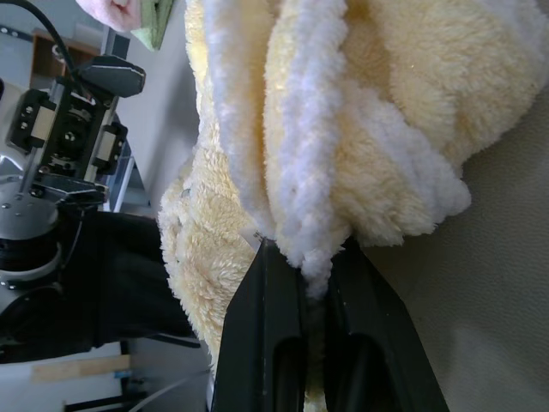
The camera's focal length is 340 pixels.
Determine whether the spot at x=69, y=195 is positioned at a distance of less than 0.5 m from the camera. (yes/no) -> yes
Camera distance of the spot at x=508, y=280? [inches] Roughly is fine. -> Approximately 3 in.
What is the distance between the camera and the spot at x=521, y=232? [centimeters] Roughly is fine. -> Roughly 8 cm from the viewpoint.
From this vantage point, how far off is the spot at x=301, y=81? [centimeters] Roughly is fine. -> Maybe 6 cm.
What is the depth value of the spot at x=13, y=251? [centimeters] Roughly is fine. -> Estimated at 30 cm.
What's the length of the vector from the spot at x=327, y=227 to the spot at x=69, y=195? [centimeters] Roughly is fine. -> It's about 20 cm.
